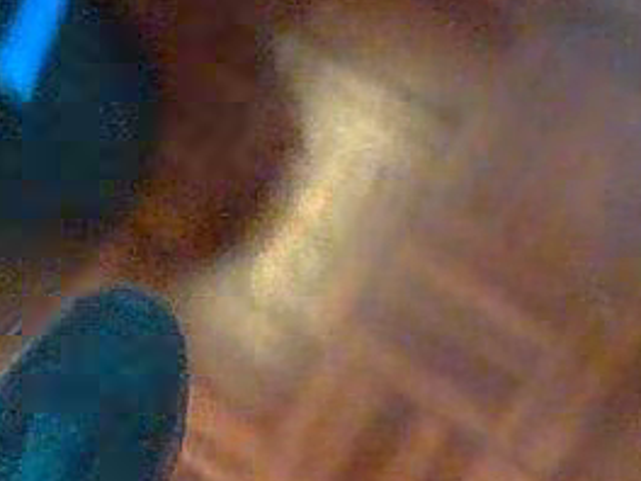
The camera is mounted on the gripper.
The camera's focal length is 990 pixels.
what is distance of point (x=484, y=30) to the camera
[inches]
roughly 23.9 inches
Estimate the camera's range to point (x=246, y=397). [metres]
roughly 0.647 metres
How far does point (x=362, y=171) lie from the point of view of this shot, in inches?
roughly 24.6 inches
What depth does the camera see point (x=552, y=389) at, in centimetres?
roughly 60.8 centimetres
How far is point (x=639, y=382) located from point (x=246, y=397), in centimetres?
roughly 25.3 centimetres
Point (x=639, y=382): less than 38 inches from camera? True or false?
true
